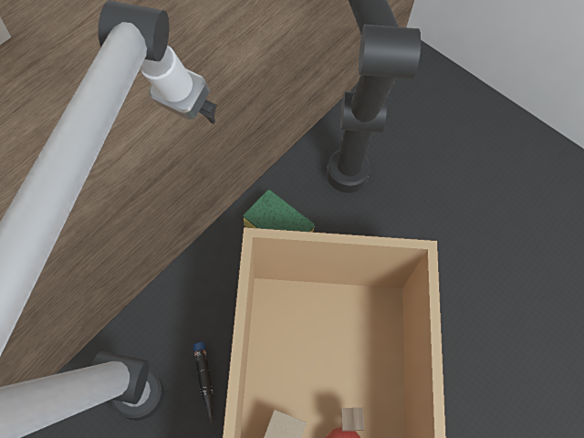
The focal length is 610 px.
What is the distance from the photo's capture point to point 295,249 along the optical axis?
849 millimetres

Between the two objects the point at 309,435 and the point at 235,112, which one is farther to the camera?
the point at 235,112

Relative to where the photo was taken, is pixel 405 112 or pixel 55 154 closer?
pixel 55 154

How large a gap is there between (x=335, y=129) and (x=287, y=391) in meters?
0.47

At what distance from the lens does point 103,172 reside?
1732 mm

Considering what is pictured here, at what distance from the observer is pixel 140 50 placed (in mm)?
623

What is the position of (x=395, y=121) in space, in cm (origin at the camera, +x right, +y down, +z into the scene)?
(18.7, -17.5, 110.7)

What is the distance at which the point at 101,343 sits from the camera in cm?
91.9

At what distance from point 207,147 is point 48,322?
64.1cm

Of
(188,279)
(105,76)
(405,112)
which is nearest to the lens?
(105,76)

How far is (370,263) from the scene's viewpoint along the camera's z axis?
880mm

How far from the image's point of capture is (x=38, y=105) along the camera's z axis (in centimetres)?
181.7

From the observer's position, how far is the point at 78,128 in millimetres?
521

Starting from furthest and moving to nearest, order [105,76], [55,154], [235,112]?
[235,112]
[105,76]
[55,154]

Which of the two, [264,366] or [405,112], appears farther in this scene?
[405,112]

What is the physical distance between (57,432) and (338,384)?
405 millimetres

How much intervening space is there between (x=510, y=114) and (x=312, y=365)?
0.59 m

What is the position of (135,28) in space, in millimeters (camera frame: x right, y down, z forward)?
(-160, -195, 627)

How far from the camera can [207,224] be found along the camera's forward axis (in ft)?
5.51

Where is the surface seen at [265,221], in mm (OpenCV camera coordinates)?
(-41, 4, 974)

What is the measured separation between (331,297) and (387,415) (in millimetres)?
192

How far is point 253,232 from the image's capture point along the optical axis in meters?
0.82

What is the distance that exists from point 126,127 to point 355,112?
111.8cm
